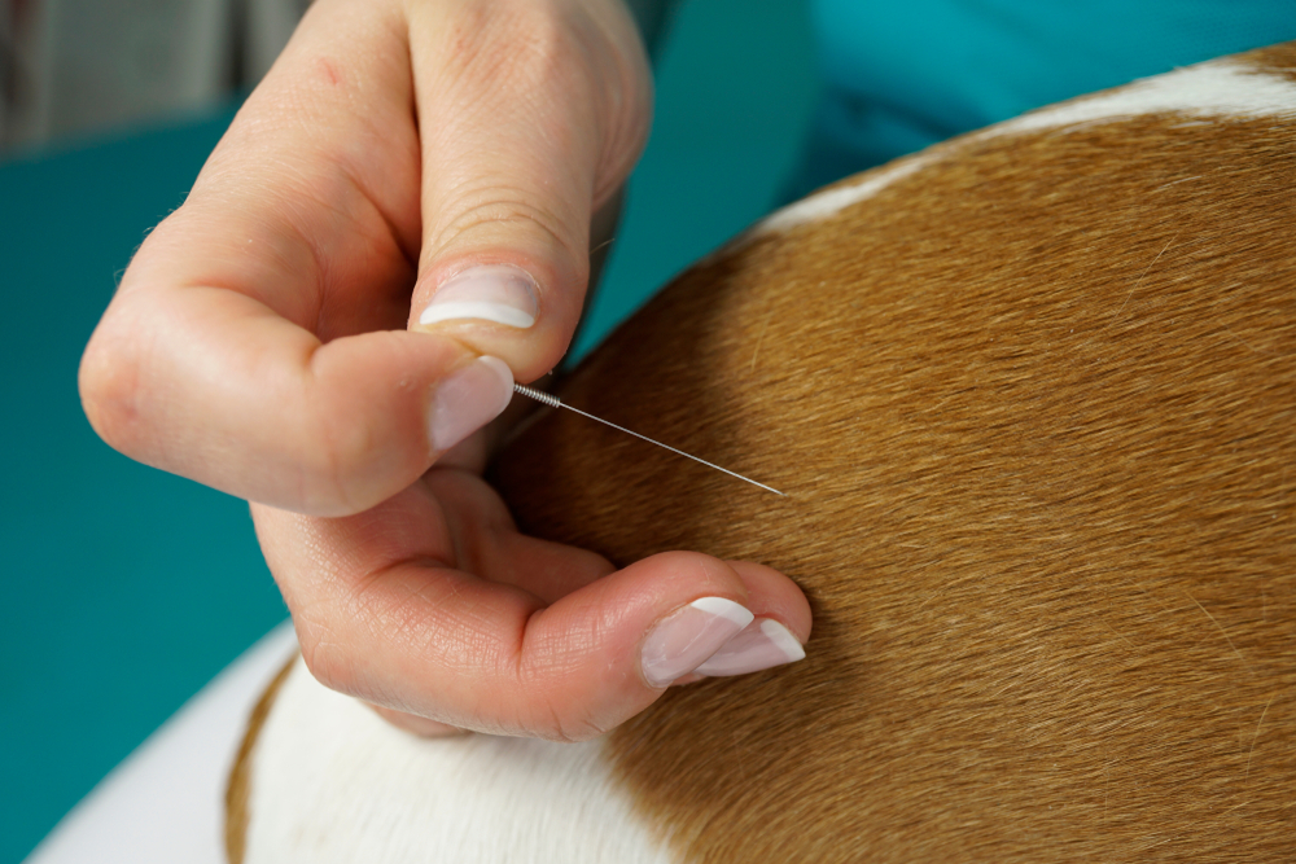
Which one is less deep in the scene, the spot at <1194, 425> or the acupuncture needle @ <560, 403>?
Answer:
Should be the spot at <1194, 425>.
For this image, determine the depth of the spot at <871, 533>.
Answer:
Maybe 108 mm.
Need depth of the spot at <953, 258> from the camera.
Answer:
Looks like 112 mm.
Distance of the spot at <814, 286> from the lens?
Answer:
It's 119 mm away.
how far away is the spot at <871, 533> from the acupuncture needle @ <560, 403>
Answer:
Roughly 35 mm in a straight line.
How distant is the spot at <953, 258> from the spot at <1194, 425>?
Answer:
27 mm or so.
